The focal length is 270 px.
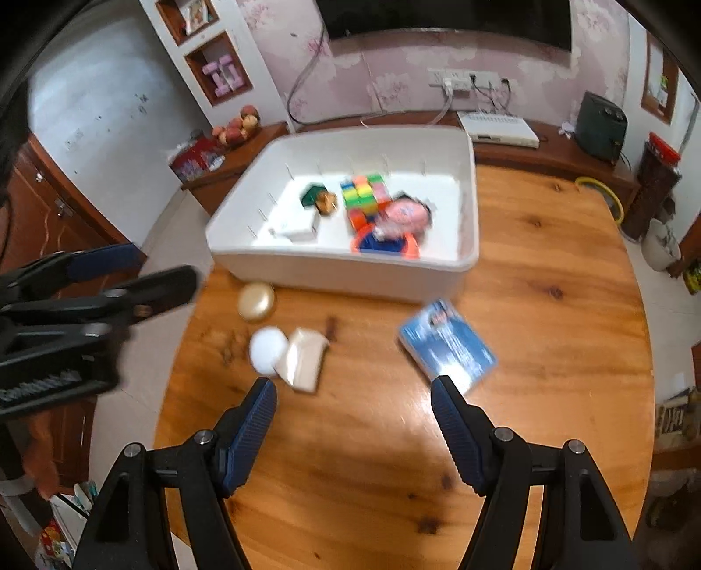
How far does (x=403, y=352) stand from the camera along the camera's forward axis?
0.863 ft

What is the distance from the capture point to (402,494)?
0.20 meters

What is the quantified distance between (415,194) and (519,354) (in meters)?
0.26

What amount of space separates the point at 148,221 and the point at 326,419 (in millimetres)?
2372

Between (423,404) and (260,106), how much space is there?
1.44 metres

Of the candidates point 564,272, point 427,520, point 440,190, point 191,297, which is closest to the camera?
point 191,297

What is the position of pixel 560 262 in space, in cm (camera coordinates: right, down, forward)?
(25.6, -5.9, 26.2)

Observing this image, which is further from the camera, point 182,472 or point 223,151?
point 223,151

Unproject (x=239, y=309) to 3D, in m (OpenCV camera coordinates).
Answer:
(-0.143, -0.001, 0.316)

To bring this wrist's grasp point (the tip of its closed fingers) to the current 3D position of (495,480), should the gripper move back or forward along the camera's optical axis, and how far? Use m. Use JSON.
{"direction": "back", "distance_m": 0.071}

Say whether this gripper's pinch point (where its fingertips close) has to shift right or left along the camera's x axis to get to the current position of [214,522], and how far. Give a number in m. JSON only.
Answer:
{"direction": "left", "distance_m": 0.034}

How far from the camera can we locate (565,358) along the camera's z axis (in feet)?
0.71

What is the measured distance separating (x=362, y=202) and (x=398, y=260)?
0.12 m

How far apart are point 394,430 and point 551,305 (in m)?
0.22

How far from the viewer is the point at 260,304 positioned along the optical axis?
12.26 inches

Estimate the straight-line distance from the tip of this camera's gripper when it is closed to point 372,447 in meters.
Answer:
0.14

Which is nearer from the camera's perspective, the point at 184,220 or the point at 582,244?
the point at 582,244

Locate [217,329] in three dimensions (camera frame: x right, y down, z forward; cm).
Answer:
(-18.3, 2.6, 32.9)

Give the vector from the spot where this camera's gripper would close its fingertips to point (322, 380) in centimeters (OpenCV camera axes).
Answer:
(-3.4, 3.5, 13.9)

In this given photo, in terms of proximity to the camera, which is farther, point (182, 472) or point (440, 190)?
point (440, 190)

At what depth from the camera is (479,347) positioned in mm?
214

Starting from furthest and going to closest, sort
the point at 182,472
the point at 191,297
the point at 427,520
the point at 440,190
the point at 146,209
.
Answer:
the point at 146,209
the point at 440,190
the point at 427,520
the point at 191,297
the point at 182,472

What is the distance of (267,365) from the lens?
0.27m

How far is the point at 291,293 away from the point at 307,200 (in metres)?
0.13

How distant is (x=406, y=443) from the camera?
0.22 metres

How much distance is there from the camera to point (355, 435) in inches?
9.31

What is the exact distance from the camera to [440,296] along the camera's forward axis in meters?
0.25
